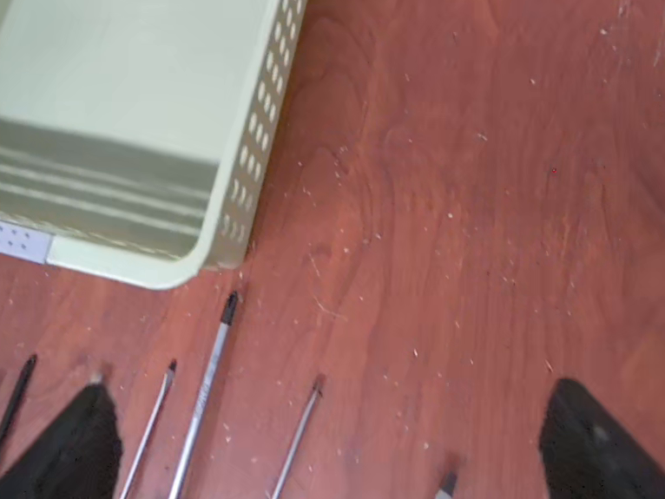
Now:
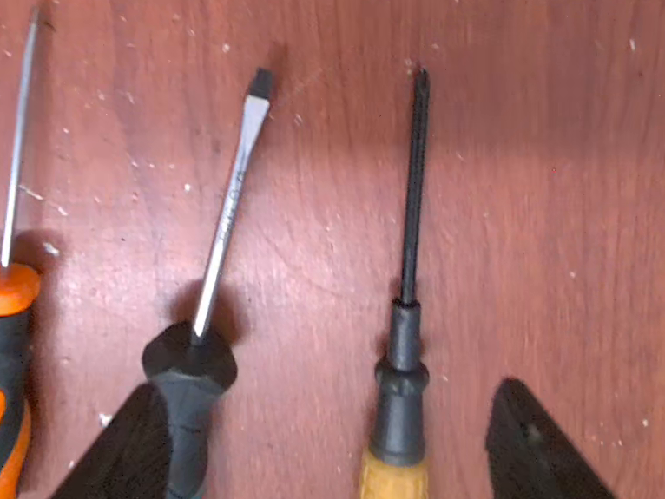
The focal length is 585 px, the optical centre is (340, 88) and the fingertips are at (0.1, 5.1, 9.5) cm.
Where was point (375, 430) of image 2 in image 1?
out of view
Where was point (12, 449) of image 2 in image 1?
out of view
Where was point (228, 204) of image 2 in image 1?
out of view
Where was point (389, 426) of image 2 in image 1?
out of view
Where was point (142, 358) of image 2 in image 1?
out of view
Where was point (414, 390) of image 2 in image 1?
out of view
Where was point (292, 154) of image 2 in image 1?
out of view
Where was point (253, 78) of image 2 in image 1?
[443, 476]
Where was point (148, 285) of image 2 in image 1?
out of view
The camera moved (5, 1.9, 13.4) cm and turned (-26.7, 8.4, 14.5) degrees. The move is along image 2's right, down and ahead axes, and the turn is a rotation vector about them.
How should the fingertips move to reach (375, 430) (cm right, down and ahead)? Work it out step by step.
Match in image 1: out of view, so can't triangulate
Depth ≈ 18.1 cm
Right of the camera ≈ 1.1 cm
Down from the camera ≈ 9.9 cm
From the fingertips = (right, down, depth) - fingertips = (1.1, 9.9, 18.1) - (0.1, 5.1, 9.5) = (1.0, 4.8, 8.6) cm
Would the fingertips close on that exact spot? no
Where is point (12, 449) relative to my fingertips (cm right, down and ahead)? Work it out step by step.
Match in image 1: out of view, so can't triangulate
Depth ≈ 17.3 cm
Right of the camera ≈ -9.7 cm
Down from the camera ≈ 10.0 cm
From the fingertips = (right, down, depth) - fingertips = (-9.7, 10.0, 17.3) - (0.1, 5.1, 9.5) = (-9.8, 4.9, 7.8) cm
Would the fingertips close on that exact spot? no
